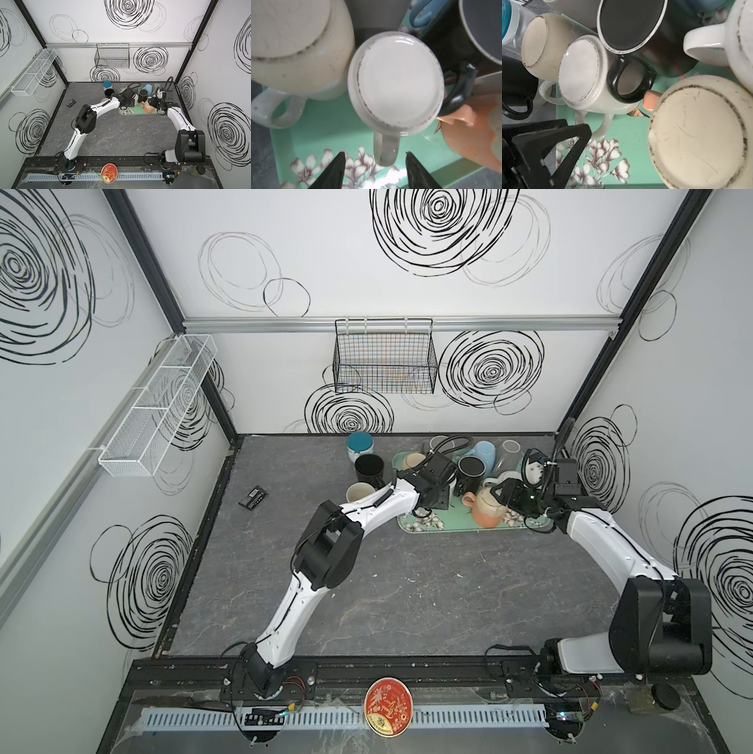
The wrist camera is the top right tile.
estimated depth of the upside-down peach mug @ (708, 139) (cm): 13
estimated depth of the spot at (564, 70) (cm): 25
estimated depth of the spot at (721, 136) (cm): 12
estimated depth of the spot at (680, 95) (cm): 14
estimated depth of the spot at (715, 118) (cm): 13
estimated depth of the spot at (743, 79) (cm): 13
